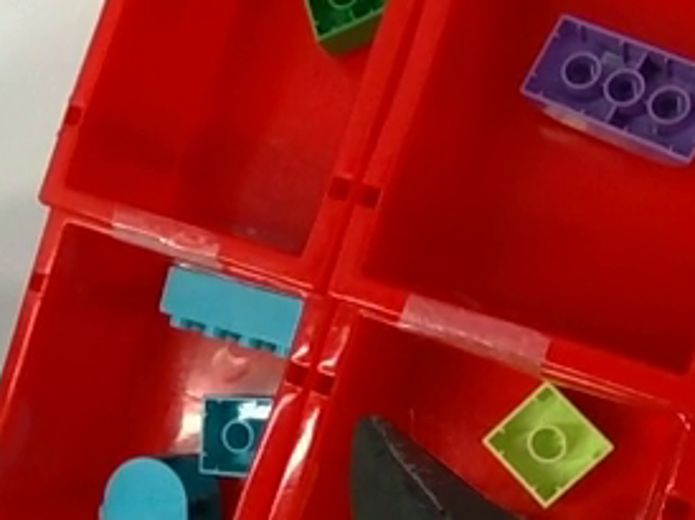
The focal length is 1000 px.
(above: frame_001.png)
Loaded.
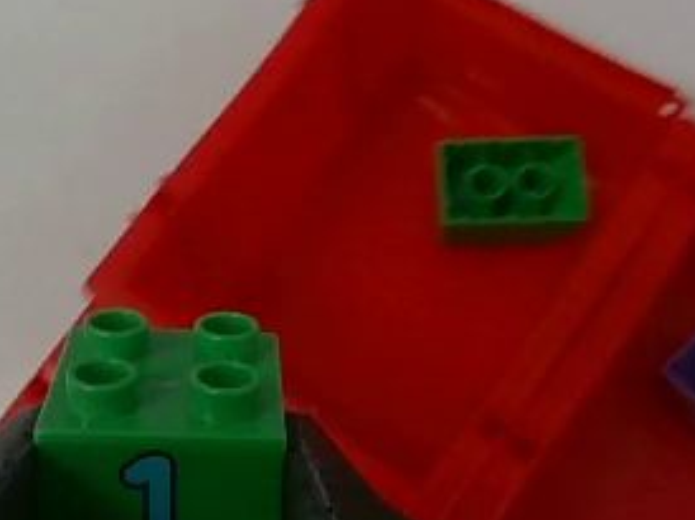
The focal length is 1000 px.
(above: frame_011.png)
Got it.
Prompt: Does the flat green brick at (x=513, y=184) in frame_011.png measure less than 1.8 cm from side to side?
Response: no

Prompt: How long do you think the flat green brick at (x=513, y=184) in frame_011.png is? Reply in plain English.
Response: A ruler laid along the flat green brick at (x=513, y=184) in frame_011.png would read about 4.9 cm.

